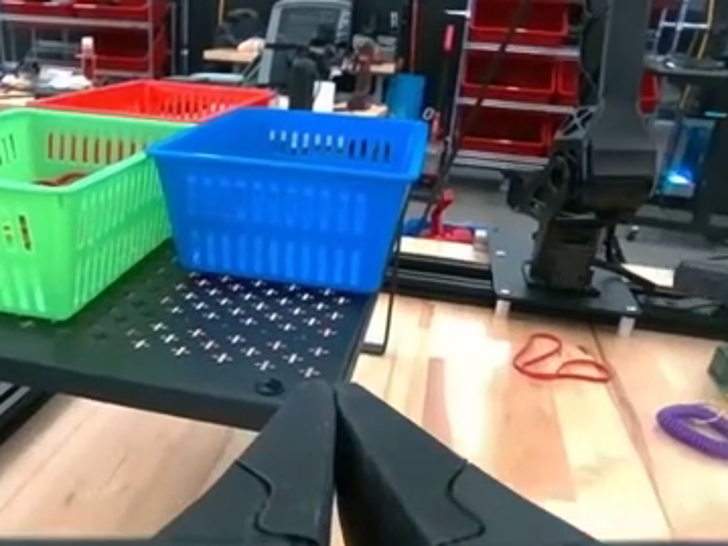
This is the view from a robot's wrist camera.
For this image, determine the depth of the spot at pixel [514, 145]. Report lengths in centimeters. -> Around 441 centimeters.
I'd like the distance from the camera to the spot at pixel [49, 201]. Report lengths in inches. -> Around 8 inches.
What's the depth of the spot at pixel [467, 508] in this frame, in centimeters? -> Around 7 centimeters.
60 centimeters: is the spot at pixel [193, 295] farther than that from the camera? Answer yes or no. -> No.
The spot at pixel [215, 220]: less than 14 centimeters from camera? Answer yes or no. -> No.
